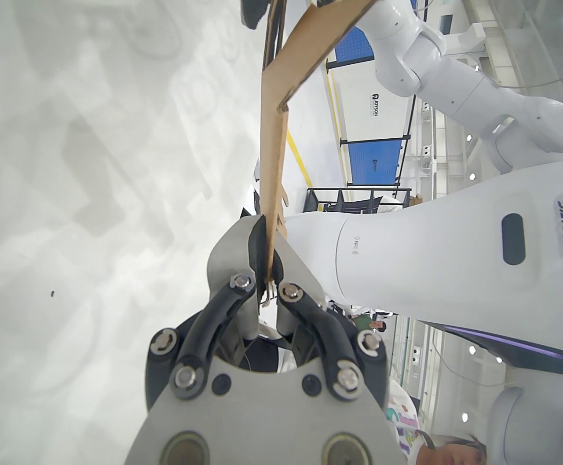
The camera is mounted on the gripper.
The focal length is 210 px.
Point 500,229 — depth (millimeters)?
259 mm.
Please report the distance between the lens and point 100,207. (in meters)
0.189 m.
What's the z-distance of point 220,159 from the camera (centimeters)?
33.9 cm.
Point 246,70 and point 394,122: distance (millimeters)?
3545 mm.
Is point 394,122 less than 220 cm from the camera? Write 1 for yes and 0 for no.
0
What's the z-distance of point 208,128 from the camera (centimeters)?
30.7 cm.
